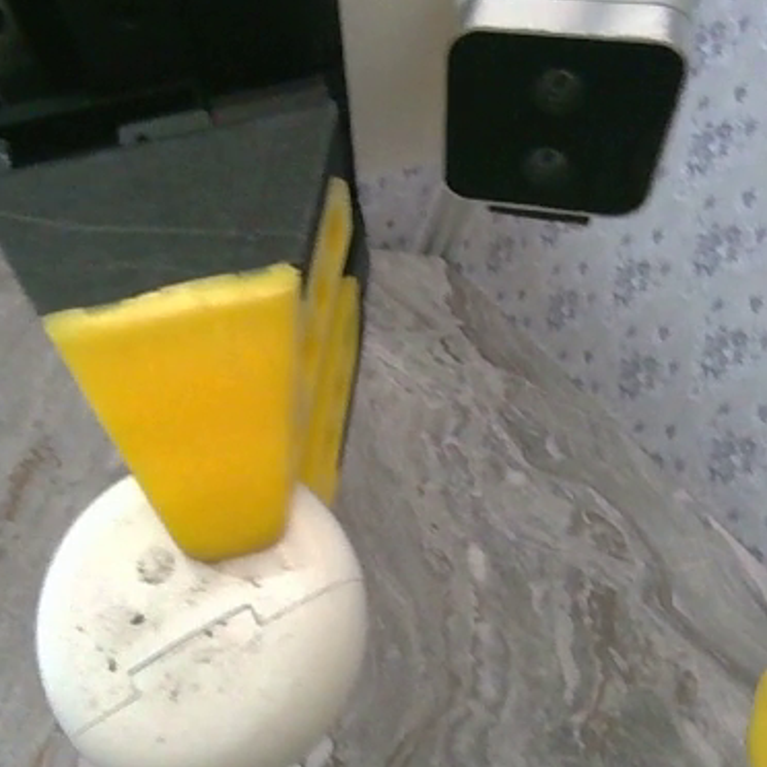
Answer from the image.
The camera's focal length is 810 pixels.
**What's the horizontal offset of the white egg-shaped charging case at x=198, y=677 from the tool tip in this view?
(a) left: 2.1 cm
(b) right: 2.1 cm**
(a) left: 2.1 cm

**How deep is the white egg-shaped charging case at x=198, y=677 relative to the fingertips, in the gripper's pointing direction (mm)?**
13 mm

